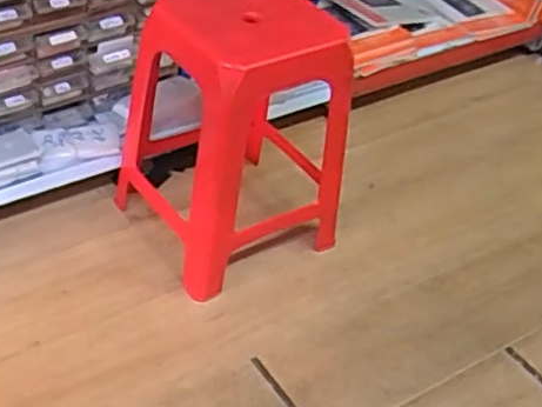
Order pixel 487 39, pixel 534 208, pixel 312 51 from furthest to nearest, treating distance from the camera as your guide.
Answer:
pixel 487 39 > pixel 534 208 > pixel 312 51

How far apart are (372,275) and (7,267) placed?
2.180ft

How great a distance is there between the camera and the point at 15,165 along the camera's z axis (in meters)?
1.30

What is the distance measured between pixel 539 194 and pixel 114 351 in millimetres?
952

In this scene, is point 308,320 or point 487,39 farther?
point 487,39

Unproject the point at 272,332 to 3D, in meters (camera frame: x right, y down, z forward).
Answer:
(0.001, 0.219, 1.272)

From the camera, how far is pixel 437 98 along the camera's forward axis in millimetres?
1857

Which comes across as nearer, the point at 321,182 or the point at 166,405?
the point at 166,405

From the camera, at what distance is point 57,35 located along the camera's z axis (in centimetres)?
129.2

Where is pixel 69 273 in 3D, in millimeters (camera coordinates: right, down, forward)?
(-361, 126, 1306)

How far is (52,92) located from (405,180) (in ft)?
2.44

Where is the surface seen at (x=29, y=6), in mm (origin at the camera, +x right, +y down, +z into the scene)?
(-413, -340, 1245)

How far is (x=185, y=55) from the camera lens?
1.14 metres

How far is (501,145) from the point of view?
1738 millimetres

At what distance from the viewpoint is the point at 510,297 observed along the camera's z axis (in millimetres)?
1410

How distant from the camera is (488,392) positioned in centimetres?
124.4

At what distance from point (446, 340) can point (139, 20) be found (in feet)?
2.62

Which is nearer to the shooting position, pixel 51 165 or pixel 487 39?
pixel 51 165

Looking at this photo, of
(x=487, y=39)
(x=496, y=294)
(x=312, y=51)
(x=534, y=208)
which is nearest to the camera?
(x=312, y=51)

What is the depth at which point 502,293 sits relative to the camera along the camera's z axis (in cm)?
141.7

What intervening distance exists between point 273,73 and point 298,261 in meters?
0.41

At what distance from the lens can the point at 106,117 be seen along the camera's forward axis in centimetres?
145.5

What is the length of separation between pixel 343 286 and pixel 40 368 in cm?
55.1
